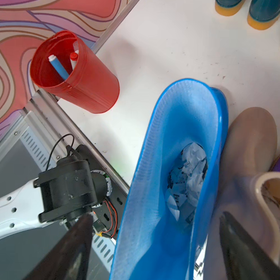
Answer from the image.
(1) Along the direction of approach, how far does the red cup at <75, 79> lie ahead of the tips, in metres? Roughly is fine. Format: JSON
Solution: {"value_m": 0.25}
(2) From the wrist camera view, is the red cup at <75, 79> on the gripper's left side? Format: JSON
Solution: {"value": true}
